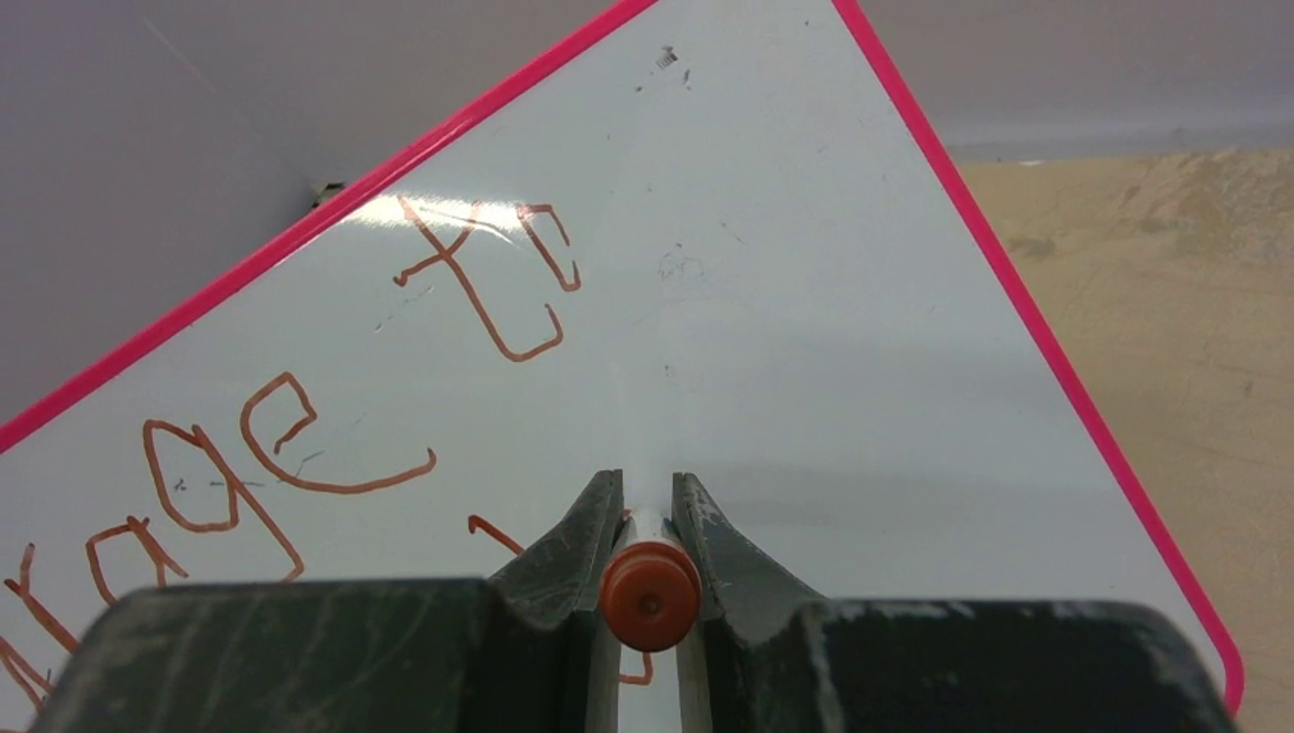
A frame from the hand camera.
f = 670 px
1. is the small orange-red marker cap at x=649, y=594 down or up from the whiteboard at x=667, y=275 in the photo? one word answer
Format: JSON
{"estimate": "down"}
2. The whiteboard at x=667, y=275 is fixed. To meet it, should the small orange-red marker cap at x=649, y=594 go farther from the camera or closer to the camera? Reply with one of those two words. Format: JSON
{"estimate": "farther"}
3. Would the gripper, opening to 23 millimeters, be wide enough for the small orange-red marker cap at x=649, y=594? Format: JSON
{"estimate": true}
